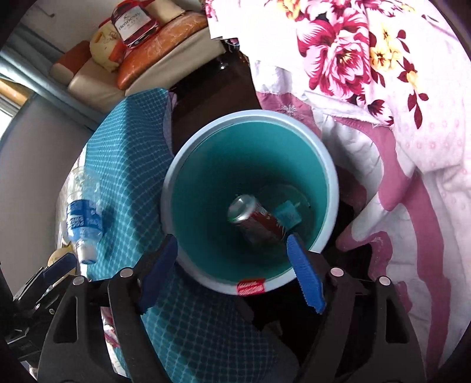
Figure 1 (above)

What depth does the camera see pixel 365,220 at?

20.1 cm

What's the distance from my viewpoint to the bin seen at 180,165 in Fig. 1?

26.3 cm

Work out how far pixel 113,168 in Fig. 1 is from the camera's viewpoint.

25.1 cm

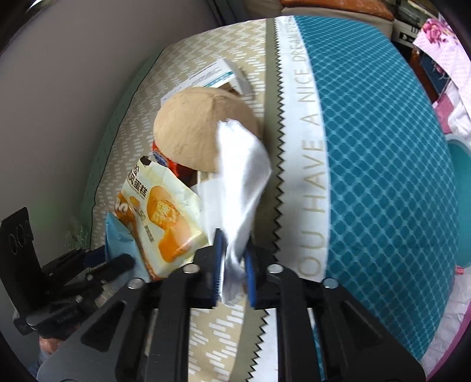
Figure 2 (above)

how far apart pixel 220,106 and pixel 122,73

45.3 cm

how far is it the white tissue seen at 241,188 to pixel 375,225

11.7 cm

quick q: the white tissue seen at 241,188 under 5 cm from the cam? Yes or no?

no

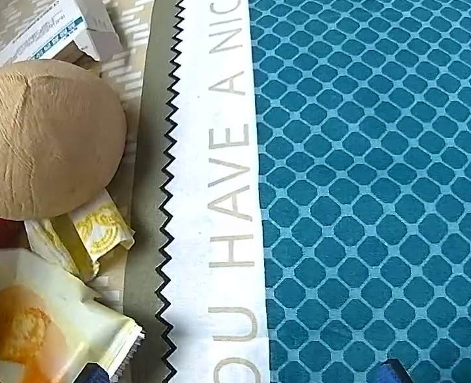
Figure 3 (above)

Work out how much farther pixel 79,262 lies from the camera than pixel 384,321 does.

3.1 cm

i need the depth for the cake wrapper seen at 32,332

15.4 cm

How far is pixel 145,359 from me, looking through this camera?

15.7 cm

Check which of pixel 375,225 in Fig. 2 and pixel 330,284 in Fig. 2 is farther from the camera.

pixel 375,225 in Fig. 2

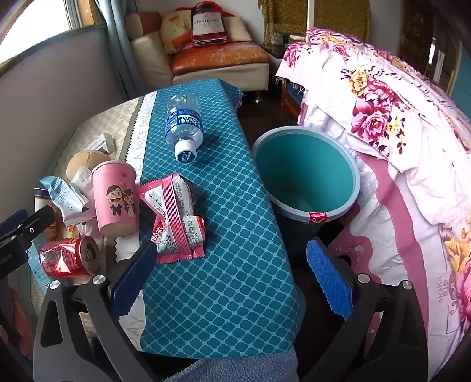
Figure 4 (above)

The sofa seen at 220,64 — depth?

91.7 cm

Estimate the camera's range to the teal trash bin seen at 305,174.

47.8 cm

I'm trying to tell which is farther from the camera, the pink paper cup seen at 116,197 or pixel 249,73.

pixel 249,73

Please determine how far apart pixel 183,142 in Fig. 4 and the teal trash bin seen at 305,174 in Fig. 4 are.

36.0 cm

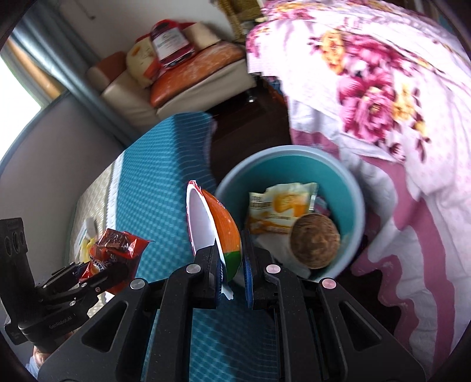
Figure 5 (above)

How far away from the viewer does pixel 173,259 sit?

21.5 cm

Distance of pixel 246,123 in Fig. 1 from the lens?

24.4 cm

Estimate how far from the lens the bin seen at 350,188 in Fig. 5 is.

21.6 cm

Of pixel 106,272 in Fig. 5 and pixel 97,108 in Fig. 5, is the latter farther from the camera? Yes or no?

yes

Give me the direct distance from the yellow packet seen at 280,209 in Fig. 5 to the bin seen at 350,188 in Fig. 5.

14.2 cm

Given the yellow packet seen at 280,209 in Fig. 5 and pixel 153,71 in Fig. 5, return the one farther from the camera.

pixel 153,71 in Fig. 5

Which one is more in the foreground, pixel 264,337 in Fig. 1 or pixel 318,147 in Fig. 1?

pixel 318,147 in Fig. 1

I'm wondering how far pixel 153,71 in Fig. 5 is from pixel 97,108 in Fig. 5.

51.8 cm

